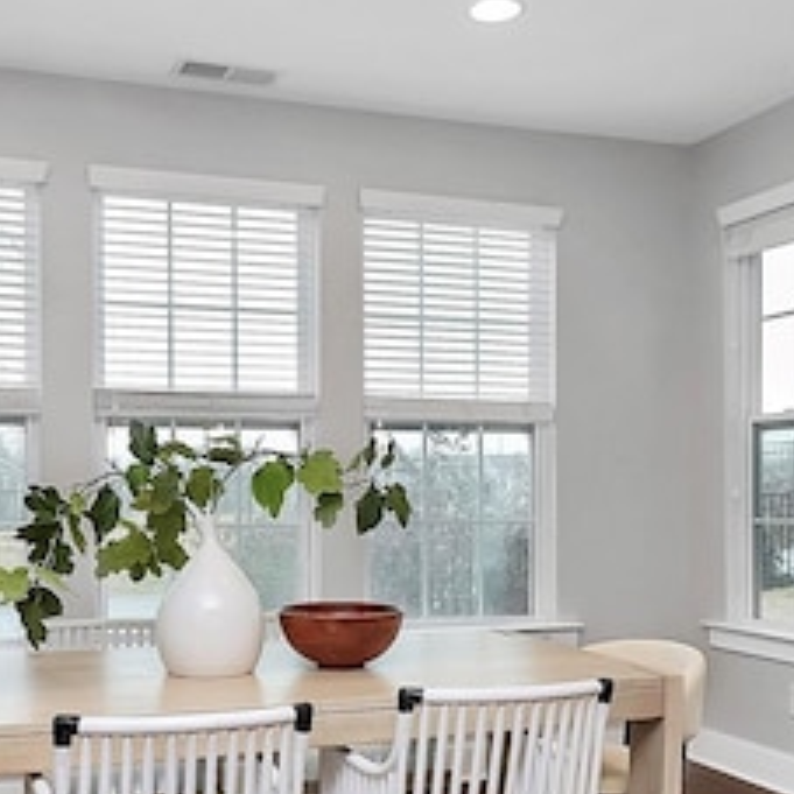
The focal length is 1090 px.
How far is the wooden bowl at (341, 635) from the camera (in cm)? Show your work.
Endpoints: (279, 627), (402, 627)
Real span ≈ 31.5 cm
Apparent span = 402 − 279 = 123 px
Depth = focal length × real span ÷ apparent span = 1090 × 31.5 ÷ 123 = 279.1 cm
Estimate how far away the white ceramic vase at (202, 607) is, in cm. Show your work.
Endpoints: (209, 515), (209, 680)
Real span ≈ 40.8 cm
Apparent span = 680 − 515 = 165 px
Depth = focal length × real span ÷ apparent span = 1090 × 40.8 ÷ 165 = 269.5 cm
